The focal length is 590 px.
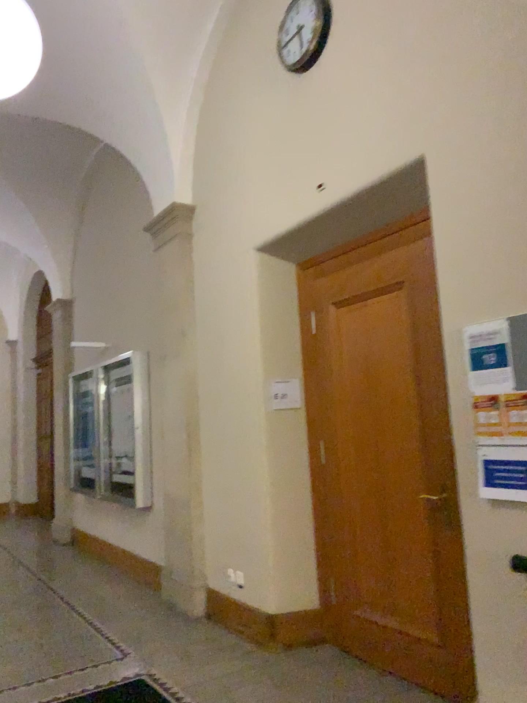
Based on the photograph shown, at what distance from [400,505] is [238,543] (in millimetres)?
1390

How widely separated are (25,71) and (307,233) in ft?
6.00

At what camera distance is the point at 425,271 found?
10.4ft

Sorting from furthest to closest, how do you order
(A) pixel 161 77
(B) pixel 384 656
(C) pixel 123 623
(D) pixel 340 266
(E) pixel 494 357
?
1. (A) pixel 161 77
2. (C) pixel 123 623
3. (D) pixel 340 266
4. (B) pixel 384 656
5. (E) pixel 494 357

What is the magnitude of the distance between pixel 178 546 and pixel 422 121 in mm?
3662

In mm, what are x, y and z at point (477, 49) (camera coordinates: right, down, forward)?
(934, -1277, 2539)

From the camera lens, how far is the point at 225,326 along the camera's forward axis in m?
4.41

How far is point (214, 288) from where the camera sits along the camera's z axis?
4582 mm

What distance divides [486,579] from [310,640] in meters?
1.75

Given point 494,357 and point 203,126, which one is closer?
point 494,357

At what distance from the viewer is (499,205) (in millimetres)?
2424

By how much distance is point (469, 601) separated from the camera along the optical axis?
2488mm

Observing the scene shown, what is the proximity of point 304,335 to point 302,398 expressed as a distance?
438 millimetres

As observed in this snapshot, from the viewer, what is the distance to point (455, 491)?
2744mm

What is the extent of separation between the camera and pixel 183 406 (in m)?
4.87

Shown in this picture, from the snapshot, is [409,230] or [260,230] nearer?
[409,230]

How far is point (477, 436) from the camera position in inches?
97.1

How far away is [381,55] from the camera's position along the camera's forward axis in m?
3.03

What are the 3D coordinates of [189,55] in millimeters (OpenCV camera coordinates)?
(-566, -2242, 4543)

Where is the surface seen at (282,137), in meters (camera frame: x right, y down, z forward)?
(0.13, -1.34, 3.81)

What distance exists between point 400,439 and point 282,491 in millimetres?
998

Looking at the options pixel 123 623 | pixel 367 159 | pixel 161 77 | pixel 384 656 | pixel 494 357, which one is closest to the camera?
pixel 494 357

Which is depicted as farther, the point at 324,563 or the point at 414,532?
the point at 324,563
